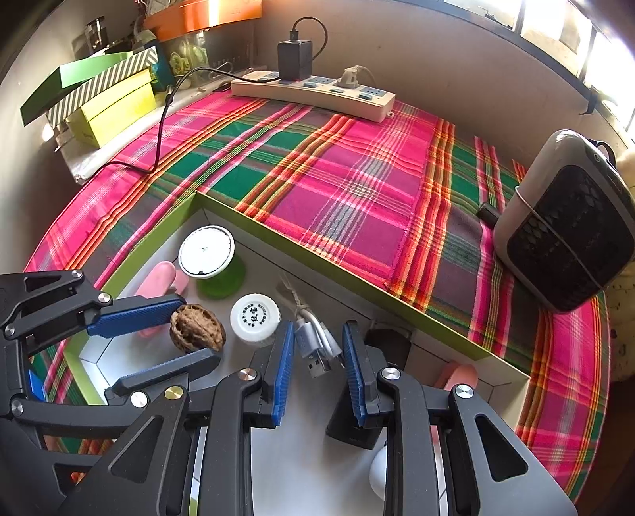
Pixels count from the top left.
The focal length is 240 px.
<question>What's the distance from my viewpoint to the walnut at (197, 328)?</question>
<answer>110 mm</answer>
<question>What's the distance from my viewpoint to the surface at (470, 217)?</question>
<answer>191 mm</answer>
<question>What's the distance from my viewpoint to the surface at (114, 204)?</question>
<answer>190 mm</answer>
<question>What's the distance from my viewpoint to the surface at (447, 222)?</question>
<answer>186 mm</answer>
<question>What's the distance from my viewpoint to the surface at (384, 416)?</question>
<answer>65 mm</answer>
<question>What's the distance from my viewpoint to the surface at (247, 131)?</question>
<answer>246 mm</answer>
